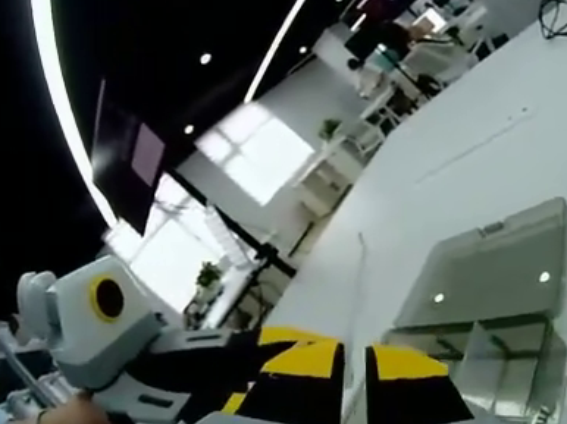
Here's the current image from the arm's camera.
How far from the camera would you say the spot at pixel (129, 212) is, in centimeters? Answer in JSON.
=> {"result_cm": 120.4}
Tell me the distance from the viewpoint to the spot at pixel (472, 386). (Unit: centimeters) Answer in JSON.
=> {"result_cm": 18.0}
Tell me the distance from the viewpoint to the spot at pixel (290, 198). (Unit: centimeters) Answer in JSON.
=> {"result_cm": 549.6}
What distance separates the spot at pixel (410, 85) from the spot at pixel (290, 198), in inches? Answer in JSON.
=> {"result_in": 110.3}
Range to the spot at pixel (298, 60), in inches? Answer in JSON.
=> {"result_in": 231.0}
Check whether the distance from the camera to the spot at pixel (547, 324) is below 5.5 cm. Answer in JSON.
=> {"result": false}
